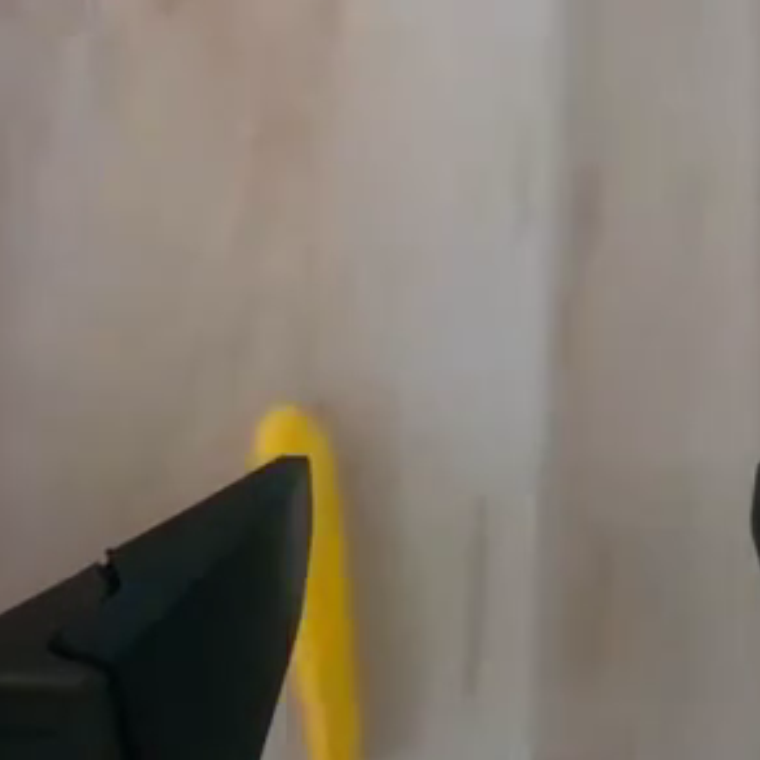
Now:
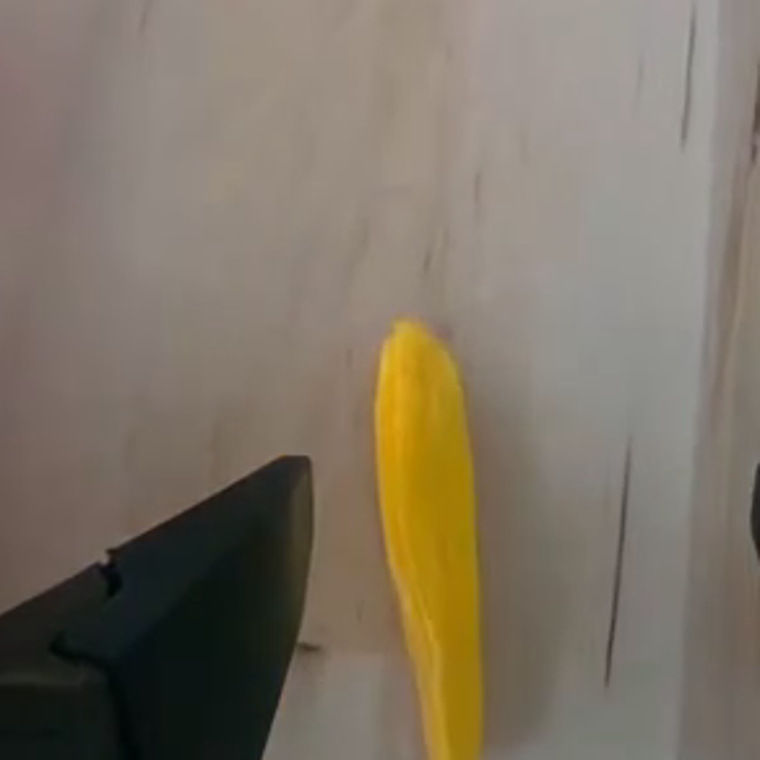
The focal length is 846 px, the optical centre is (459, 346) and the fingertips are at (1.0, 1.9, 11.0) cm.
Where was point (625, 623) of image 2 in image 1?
[487, 644]
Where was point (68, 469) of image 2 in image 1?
out of view
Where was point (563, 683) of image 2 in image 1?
[432, 701]
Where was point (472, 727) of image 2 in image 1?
[350, 743]
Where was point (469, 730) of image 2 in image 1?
[348, 746]
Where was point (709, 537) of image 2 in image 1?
[554, 564]
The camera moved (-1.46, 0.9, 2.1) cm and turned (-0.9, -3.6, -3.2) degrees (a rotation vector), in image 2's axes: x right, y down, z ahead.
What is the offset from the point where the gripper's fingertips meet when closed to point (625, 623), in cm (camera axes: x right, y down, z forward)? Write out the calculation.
In image 1: (487, 644)
Lens distortion: small
With the camera's turn undone = (487, 644) rotated by (0.9, 3.6, 3.2) degrees = (524, 633)
Shift in x = 524 - 625 = -101 px
Pixels from centre = 524 - 459 = 65 px
Depth = (focal length * move right - pixels from centre * move ahead) / shift = (846 * (-1.46) - 65 * 2.1) / (-101) = (-1235.16 - 136.5) / (-101) = -1371.66 / (-101) = 13.6 cm
Right of the camera = (x - centre x) * depth / focal length = (625 - 459) * 13.6 / 846 = 2.7 cm
Down from the camera = (y - centre y) * depth / focal length = (623 - 346) * 13.6 / 846 = 4.5 cm
Offset = (right, down, depth) - fingertips = (2.7, 4.5, 13.6) - (1.0, 1.9, 11.0) = (1.7, 2.6, 2.6) cm
If I closed now, would that point be between the fingertips? no
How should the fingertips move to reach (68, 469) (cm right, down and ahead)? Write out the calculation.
In image 1: out of view, so can't triangulate
Depth: about 12.6 cm
Right of the camera = (x - centre x) * depth / focal length = (68 - 459) * 12.6 / 846 = -5.8 cm
Down from the camera = (y - centre y) * depth / focal length = (469 - 346) * 12.6 / 846 = 1.8 cm
Offset = (right, down, depth) - fingertips = (-5.8, 1.8, 12.6) - (1.0, 1.9, 11.0) = (-6.8, -0.1, 1.6) cm
If I closed now, would that point be between the fingertips? no
